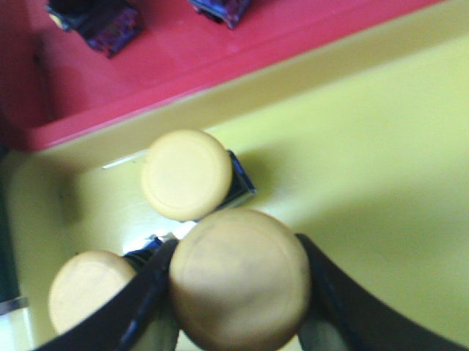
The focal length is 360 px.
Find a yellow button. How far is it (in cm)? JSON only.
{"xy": [239, 289], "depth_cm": 8.6}
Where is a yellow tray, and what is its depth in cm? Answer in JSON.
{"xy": [347, 133], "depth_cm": 21.6}
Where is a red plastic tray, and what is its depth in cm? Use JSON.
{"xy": [62, 91], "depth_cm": 25.1}
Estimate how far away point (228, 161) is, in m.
0.148
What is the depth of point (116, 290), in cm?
14.5
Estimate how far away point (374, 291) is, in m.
0.199
